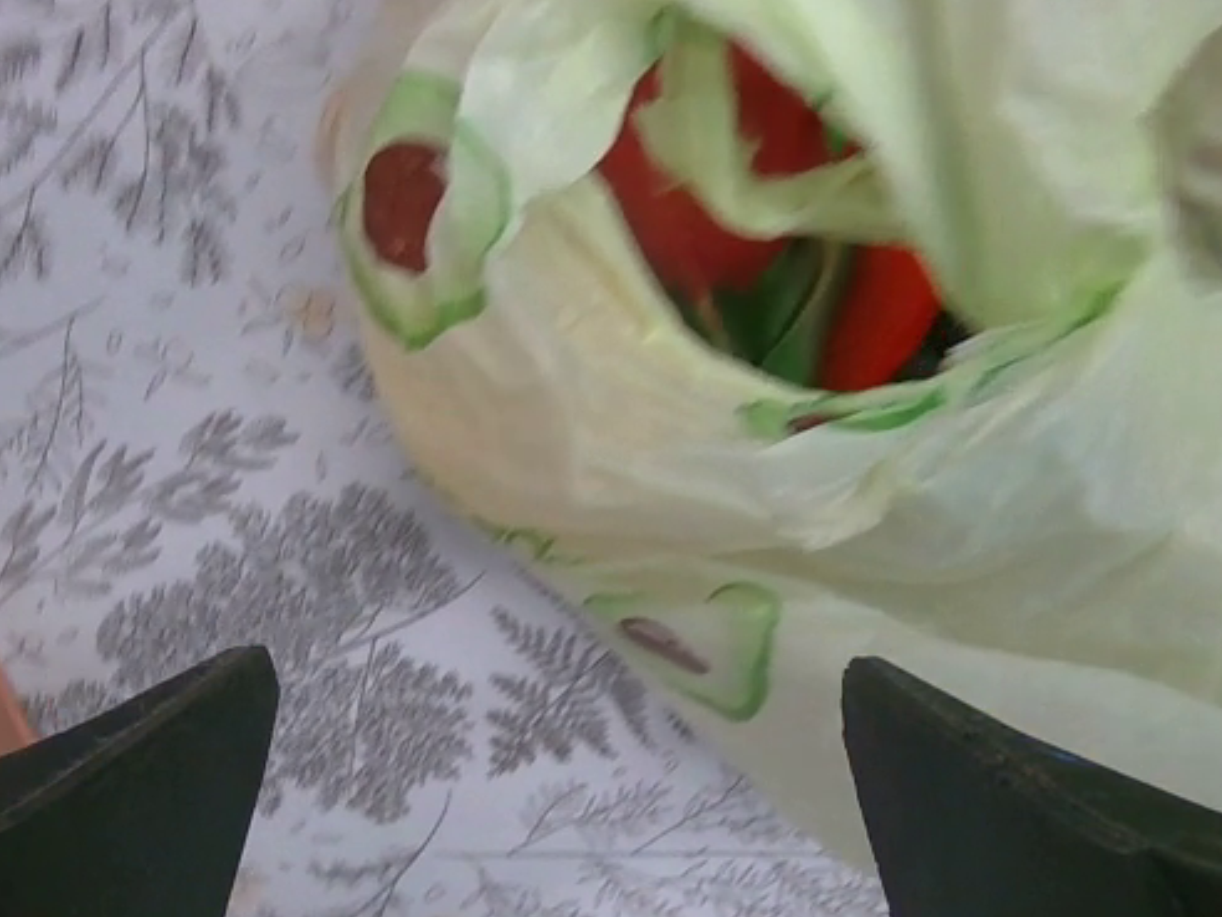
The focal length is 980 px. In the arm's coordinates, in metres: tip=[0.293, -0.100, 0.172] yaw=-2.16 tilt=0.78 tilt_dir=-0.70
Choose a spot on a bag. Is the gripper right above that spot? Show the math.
Bag: pixel (1138, 500)
Where the gripper would land: (505, 564)
Gap right in the picture: about 0.091 m
Gap up in the picture: about 0.027 m
Picture right, in the arm's axes = (cos(yaw), sin(yaw)) = (cos(-2.16), sin(-2.16)) = (-0.556, -0.831)
Picture up, in the arm's axes = (-sin(yaw), cos(yaw)) = (0.831, -0.556)
Move = gap right * picture right + gap up * picture up = 0.091 * (-0.556, -0.831) + 0.027 * (0.831, -0.556) = (-0.028, -0.091) m
New position = tip + move = (0.293, -0.100) + (-0.028, -0.091) = (0.265, -0.191) m
Length of the move = sqrt((-0.028)^2 + (-0.091)^2) = 0.095 m
Lined up (within 0.02 m)? 0.095 >= 0.02, so no
